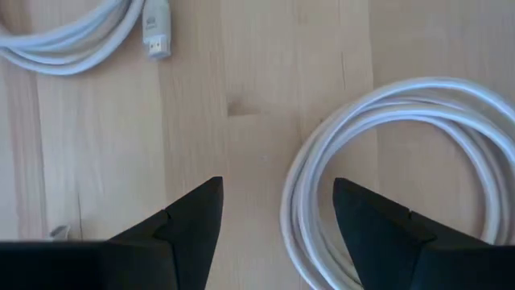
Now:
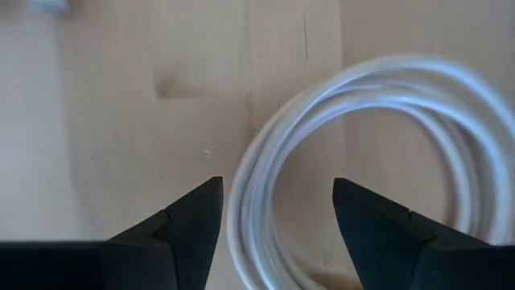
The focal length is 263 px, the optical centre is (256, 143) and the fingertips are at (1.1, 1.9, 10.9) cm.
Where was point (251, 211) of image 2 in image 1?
[301, 205]
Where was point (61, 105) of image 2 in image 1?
[160, 124]
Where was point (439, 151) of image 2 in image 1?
[467, 159]
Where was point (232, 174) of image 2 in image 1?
[285, 175]
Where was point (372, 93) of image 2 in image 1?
[398, 108]
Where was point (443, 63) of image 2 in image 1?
[459, 82]
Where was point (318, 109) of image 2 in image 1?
[353, 122]
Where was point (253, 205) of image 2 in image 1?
[302, 200]
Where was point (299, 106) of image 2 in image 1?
[337, 120]
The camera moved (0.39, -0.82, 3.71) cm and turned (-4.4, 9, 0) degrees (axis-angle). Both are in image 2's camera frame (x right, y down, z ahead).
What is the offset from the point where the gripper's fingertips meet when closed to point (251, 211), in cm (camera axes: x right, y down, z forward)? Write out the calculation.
In image 1: (301, 205)
Lens distortion: small
With the camera's turn undone = (301, 205) rotated by (4.4, -9, 0) degrees = (259, 183)
Disparity in y = 183 - 211 = -28 px
Pixels from centre = 183 - 143 = 40 px
Depth = (focal length * move down - pixels from centre * move ahead) / disparity = (263 * (-0.82) - 40 * 3.71) / (-28) = (-215.66 - 148.4) / (-28) = -364.06 / (-28) = 13.0 cm
Right of the camera = (x - centre x) * depth / focal length = (251 - 256) * 13.0 / 263 = -0.2 cm
Down from the camera = (y - centre y) * depth / focal length = (211 - 143) * 13.0 / 263 = 3.4 cm
Offset = (right, down, depth) - fingertips = (-0.2, 3.4, 13.0) - (1.1, 1.9, 10.9) = (-1.3, 1.5, 2.1) cm
Between the fingers? no
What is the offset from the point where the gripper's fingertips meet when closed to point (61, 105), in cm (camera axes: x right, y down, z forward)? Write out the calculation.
In image 1: (160, 124)
Lens distortion: small
With the camera's turn undone = (160, 124) rotated by (4.4, -9, 0) degrees = (109, 101)
Disparity in x = 109 - 61 = 48 px
Pixels from centre = 109 - 256 = -147 px
Depth = (focal length * move right - pixels from centre * move ahead) / disparity = (263 * 0.39 - (-147) * 3.71) / 48 = (102.57 - (-545.37)) / 48 = 647.94 / 48 = 13.5 cm
Right of the camera: about -10.2 cm
Down from the camera: about -2.0 cm
Offset = (right, down, depth) - fingertips = (-10.2, -2.0, 13.5) - (1.1, 1.9, 10.9) = (-11.3, -3.9, 2.6) cm
Between the fingers? no
